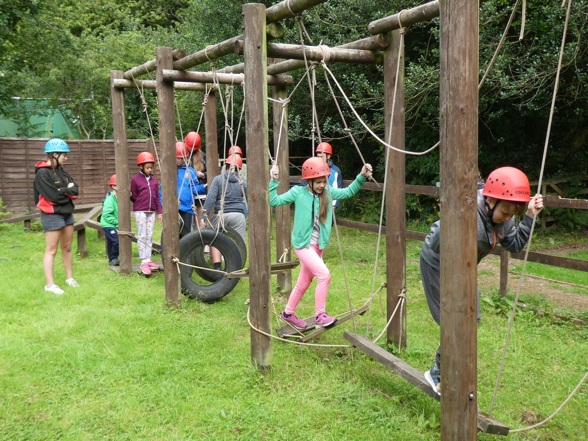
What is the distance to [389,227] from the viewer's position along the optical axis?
4.86m

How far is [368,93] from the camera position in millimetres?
11562

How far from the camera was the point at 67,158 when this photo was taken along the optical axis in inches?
630

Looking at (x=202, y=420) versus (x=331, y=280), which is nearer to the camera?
(x=202, y=420)

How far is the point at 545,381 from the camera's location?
427 cm

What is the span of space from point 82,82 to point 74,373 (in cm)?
1750

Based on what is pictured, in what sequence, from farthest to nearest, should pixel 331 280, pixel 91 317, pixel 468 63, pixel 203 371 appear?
pixel 331 280 → pixel 91 317 → pixel 203 371 → pixel 468 63

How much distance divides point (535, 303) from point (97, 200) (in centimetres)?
1393

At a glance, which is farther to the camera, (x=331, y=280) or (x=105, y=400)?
(x=331, y=280)

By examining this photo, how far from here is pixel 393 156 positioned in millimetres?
4725

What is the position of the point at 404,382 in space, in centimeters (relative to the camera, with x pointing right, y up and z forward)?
(88, -128, 434)

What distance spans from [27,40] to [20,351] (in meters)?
16.6

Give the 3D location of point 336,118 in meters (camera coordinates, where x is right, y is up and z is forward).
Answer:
(1.02, 2.47, 13.40)

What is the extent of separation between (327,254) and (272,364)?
4.96 meters

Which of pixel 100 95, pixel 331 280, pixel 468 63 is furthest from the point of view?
pixel 100 95

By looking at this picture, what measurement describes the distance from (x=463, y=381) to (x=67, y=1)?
2087 cm

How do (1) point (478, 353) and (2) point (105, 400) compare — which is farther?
(1) point (478, 353)

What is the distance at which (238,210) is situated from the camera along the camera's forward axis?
731 centimetres

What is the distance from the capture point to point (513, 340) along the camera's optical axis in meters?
5.20

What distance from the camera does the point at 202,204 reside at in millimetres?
8421

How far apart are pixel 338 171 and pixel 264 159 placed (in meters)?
4.48

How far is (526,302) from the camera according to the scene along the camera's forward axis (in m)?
6.21

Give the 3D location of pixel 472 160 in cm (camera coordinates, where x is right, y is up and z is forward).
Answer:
(85, 29, 262)
